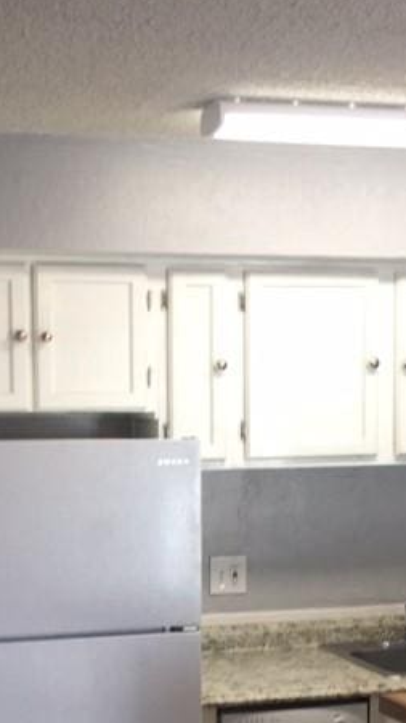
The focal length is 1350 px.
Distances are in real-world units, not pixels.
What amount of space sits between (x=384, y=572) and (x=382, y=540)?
4.0 inches

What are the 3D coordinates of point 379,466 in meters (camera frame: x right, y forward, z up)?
(0.54, 4.15, -0.32)

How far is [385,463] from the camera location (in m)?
3.87

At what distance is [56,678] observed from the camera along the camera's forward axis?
318cm

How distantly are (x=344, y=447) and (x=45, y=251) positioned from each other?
100 cm

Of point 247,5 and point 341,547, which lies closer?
point 247,5

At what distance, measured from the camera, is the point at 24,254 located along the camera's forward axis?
353 centimetres

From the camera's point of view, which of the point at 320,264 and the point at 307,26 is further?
the point at 320,264

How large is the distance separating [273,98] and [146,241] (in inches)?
23.4

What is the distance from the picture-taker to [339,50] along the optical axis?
281 cm

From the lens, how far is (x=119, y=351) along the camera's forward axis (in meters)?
3.58

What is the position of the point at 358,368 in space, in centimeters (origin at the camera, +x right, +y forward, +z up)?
(43, 382, -2)

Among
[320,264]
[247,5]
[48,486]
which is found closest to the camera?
[247,5]

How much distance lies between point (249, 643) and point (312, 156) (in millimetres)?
1423

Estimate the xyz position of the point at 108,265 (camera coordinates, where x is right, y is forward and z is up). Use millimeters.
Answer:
(-250, 3591, 248)

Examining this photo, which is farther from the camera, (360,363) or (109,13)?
(360,363)

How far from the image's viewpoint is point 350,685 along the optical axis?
11.7 feet

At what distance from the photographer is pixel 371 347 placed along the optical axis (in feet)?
12.6

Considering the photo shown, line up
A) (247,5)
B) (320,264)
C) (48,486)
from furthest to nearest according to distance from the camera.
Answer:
(320,264) → (48,486) → (247,5)

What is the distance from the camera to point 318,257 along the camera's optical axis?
3.76m

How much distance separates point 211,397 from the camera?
3673 mm

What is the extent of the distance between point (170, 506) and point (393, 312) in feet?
3.14

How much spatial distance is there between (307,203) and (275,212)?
10 centimetres
